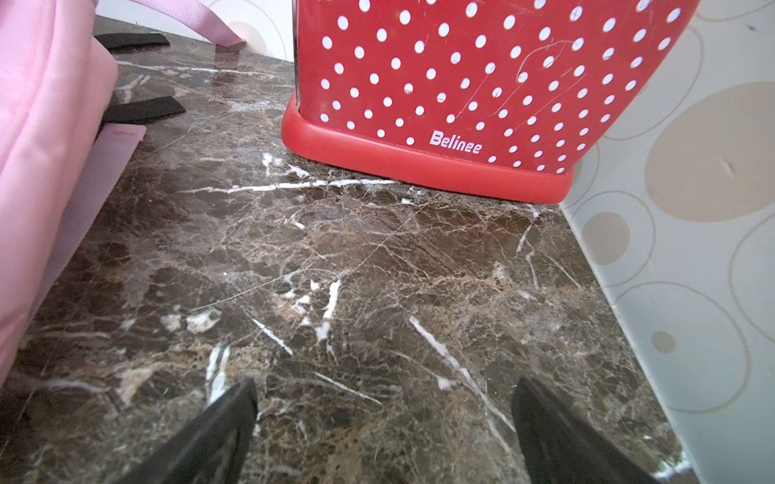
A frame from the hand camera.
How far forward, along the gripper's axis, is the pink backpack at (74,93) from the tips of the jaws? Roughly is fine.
roughly 9 cm

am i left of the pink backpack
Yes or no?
no

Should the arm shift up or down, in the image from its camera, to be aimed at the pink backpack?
up

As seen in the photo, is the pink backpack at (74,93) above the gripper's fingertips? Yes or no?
yes

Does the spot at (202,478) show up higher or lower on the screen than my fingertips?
lower

